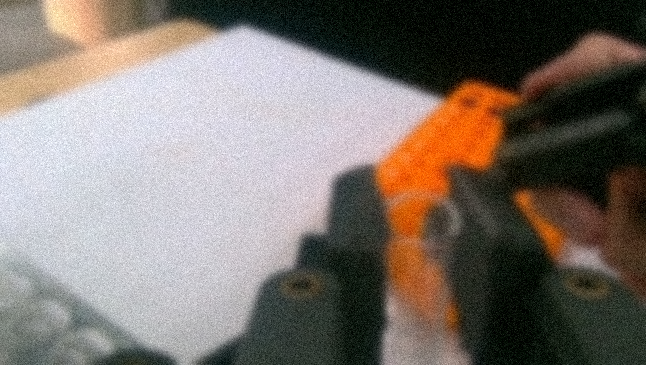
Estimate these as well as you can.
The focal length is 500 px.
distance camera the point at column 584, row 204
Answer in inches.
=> 7.1 inches, roughly.
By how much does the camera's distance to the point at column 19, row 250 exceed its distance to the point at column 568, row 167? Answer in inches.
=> 5.3 inches.
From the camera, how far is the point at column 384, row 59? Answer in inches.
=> 48.5 inches or so.
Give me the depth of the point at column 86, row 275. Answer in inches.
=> Looks like 11.8 inches.
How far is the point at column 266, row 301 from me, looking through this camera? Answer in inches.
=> Roughly 2.7 inches.
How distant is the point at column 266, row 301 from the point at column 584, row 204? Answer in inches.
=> That's roughly 6.1 inches.
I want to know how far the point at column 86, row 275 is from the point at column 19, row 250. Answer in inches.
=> 1.9 inches
